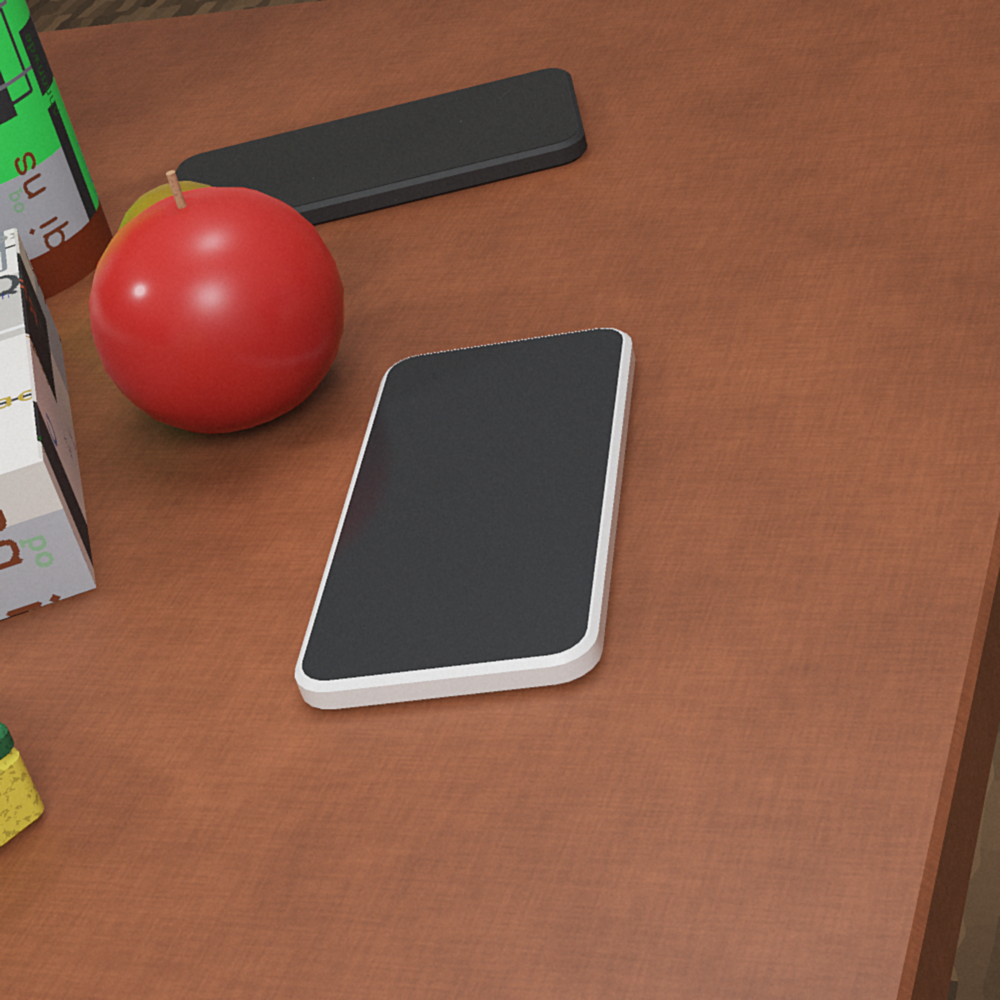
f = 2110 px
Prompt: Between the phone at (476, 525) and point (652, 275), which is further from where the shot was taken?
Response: point (652, 275)

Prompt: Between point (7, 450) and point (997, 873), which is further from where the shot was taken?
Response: point (997, 873)

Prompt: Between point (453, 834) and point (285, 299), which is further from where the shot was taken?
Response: point (285, 299)

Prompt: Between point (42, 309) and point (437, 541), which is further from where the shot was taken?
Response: point (42, 309)

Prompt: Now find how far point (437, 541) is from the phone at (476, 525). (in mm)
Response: 10 millimetres

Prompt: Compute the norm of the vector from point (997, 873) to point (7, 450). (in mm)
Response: 928 millimetres

